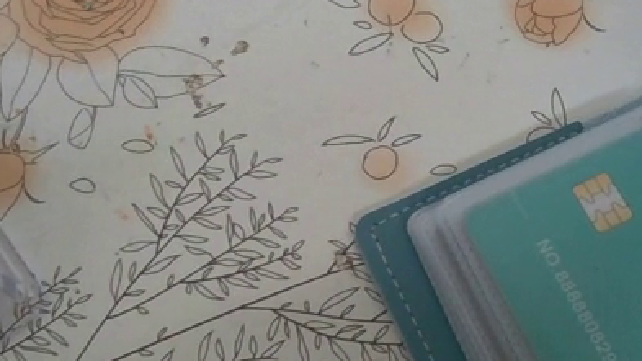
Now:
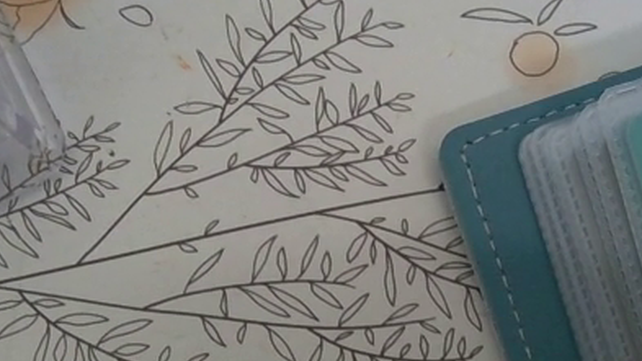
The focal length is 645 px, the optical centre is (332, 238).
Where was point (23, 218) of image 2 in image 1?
[15, 353]
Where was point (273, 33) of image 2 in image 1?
[187, 181]
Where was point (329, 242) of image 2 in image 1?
[252, 328]
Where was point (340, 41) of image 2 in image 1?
[237, 178]
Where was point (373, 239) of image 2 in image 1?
[285, 320]
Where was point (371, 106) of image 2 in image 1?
[267, 222]
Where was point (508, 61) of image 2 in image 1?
[362, 171]
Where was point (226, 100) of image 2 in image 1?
[159, 236]
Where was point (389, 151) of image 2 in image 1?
[286, 252]
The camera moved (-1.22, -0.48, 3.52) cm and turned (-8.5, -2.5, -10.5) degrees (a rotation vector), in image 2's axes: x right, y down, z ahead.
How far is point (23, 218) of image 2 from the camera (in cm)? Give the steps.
Match in image 1: (15, 353)
Lens distortion: small
Corrected for the turn = (15, 353) rotated by (8.5, 2.5, 10.5) degrees = (45, 200)
Disparity in x = 45 - 23 = 22 px
Pixels from centre = 45 - 332 = -287 px
Depth = (focal length × move right - pixels from centre × move ahead) / disparity = (645 × (-1.22) - (-287) × 3.52) / 22 = (-786.9 - (-1010.24)) / 22 = 223.34 / 22 = 10.2 cm
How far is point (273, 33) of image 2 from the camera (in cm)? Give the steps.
Match in image 1: (187, 181)
Lens distortion: small
Corrected for the turn = (187, 181) rotated by (8.5, 2.5, 10.5) degrees = (235, 60)
Disparity in x = 235 - 273 = -38 px
Pixels from centre = 235 - 332 = -97 px
Depth = (focal length × move right - pixels from centre × move ahead) / disparity = (645 × (-1.22) - (-97) × 3.52) / (-38) = (-786.9 - (-341.44)) / (-38) = -445.46 / (-38) = 11.7 cm
